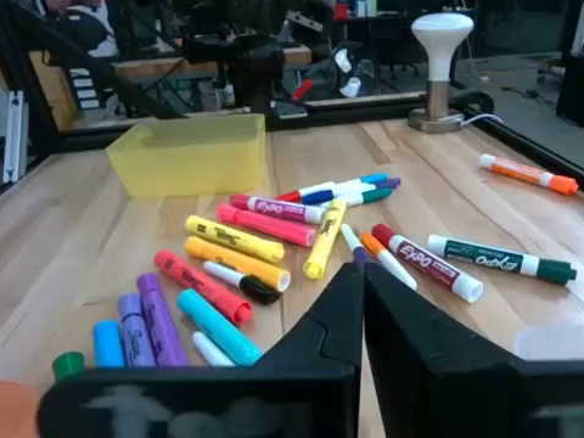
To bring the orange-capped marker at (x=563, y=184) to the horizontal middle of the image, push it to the left.
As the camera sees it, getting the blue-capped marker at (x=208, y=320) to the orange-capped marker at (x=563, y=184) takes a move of 14.0 inches right, 4.4 inches up and 6.3 inches forward.
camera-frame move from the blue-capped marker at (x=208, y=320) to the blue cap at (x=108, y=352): 2.4 inches left, 0.6 inches down and 0.9 inches back
